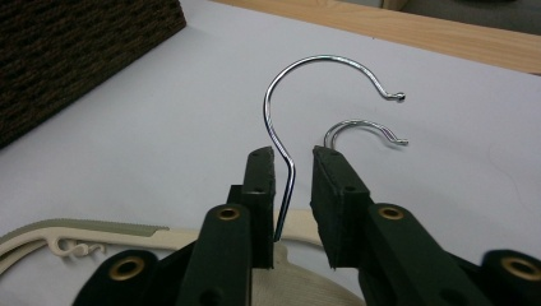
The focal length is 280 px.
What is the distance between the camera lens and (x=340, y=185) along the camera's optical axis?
0.08 metres

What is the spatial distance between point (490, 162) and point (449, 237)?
0.208ft

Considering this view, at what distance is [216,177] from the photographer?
206mm

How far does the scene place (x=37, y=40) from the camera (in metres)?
0.25

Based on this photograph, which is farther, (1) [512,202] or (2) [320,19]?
(2) [320,19]

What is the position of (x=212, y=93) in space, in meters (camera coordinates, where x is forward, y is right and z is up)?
(0.266, -0.055, 0.057)

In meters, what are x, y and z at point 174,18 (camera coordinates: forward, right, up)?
(0.338, -0.118, 0.165)

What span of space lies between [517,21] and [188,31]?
5.014ft

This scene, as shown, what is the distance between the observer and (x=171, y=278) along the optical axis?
63mm

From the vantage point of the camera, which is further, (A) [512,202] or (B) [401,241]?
(A) [512,202]

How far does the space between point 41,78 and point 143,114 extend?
100 millimetres

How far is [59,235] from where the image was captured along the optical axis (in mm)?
191

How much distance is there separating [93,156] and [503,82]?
0.34 m

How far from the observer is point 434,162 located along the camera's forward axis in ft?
0.61

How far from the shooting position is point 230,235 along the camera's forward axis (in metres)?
0.06

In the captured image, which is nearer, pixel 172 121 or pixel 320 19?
pixel 172 121

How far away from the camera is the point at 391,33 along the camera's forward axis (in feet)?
1.03
